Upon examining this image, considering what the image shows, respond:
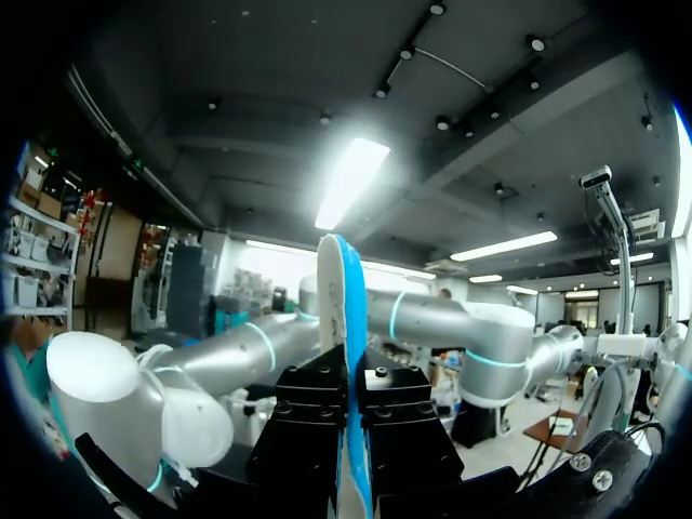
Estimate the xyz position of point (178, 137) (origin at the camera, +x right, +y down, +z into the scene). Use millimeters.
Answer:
(-2196, -1618, 1916)

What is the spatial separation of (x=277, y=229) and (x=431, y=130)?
3.563m

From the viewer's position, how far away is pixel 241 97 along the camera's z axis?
171.4cm

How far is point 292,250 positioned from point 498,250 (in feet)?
13.177

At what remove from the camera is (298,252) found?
4791mm

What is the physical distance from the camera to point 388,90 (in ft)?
4.927

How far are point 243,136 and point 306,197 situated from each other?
1.554 meters

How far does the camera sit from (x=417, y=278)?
16.464 feet

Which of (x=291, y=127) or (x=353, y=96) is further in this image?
(x=291, y=127)

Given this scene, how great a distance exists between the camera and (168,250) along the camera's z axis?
344.7 centimetres

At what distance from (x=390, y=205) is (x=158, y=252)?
4.410 metres

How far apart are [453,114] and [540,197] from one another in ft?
6.049

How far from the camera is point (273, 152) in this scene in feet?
7.544

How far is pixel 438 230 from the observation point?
3.919 metres

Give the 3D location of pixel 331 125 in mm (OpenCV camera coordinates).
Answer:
(-225, -1486, 2101)

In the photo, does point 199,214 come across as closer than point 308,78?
No

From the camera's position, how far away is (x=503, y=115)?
116.1 cm

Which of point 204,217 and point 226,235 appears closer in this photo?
point 204,217

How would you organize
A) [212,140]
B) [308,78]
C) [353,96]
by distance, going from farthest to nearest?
[212,140] > [353,96] > [308,78]

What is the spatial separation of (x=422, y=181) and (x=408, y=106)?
891 mm

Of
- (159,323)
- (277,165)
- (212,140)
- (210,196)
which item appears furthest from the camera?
(210,196)

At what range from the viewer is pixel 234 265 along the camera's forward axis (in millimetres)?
4609

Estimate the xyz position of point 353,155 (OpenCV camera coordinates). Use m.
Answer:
(0.004, -0.919, 1.747)
